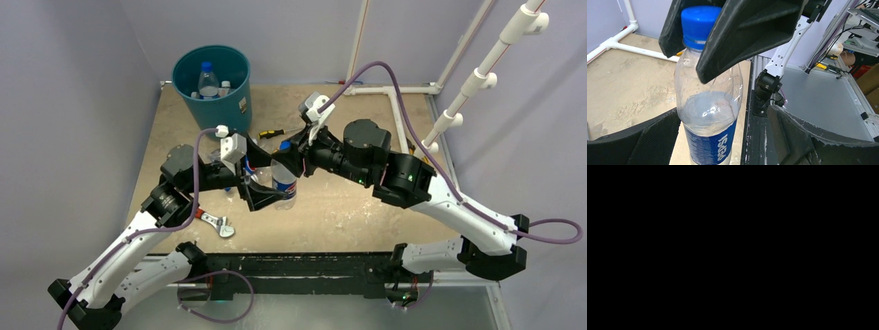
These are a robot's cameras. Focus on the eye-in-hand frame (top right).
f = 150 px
Prompt: lateral offset of the bottle located at 708,113 from the gripper fingers in inches? Use a full sentence.
Response: The lateral move that lines the hand up with the bottle located at 708,113 is 0.5 inches left.

Prompt: i need the depth for the bottle located at 708,113
Answer in inches. Use a full sentence.
Response: The bottle located at 708,113 has a depth from the camera of 4.3 inches.

